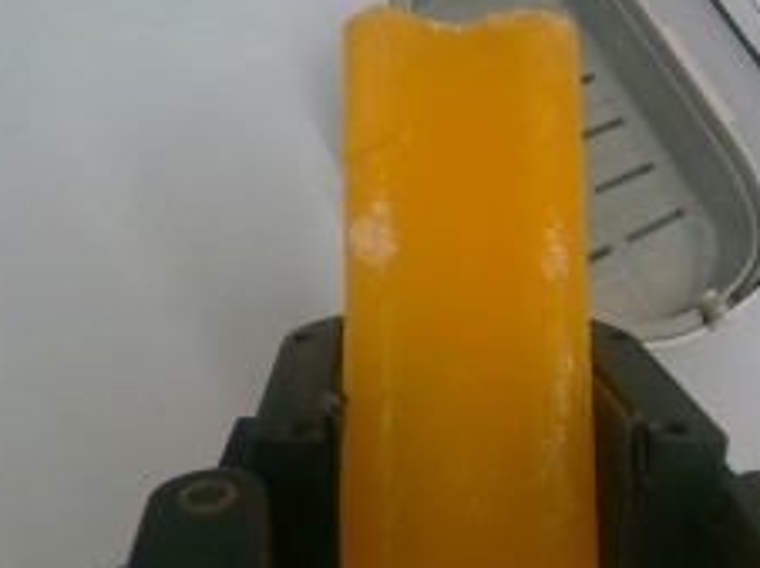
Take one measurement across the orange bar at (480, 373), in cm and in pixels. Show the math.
True span ≈ 2.9 cm
Edge pixels: (345, 377), (590, 370)
Span in the image = √((590 − 345)² + (377 − 370)²) = 245 px
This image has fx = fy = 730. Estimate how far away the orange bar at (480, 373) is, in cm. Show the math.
Depth = focal length × true span / span in the image = 730 × 2.9 / 245 = 8.6 cm
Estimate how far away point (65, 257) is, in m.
0.225
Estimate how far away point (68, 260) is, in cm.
22.5
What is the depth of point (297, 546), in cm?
7.9
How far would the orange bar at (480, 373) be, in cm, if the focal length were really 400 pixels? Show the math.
Depth = focal length × true span / span in the image = 400 × 2.9 / 245 = 4.7 cm
